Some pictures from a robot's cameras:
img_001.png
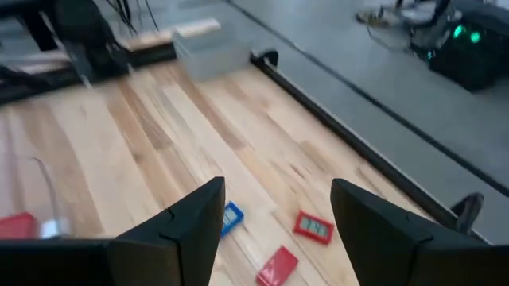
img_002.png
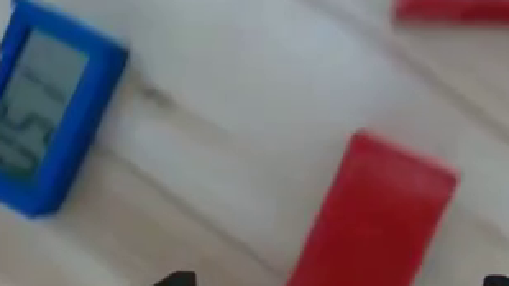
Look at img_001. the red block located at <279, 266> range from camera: 15.2 inches
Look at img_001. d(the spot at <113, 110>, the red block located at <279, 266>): 19.1 inches
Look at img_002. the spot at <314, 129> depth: 6.8 inches
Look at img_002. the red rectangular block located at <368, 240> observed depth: 6.2 inches
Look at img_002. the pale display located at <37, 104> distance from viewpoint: 6.7 inches
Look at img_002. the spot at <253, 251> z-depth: 6.9 inches
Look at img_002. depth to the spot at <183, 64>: 7.0 inches
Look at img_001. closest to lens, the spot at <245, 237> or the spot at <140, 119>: the spot at <245, 237>
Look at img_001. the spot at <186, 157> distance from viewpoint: 20.3 inches
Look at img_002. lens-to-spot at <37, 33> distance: 6.7 inches
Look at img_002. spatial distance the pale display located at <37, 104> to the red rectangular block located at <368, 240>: 4.3 inches
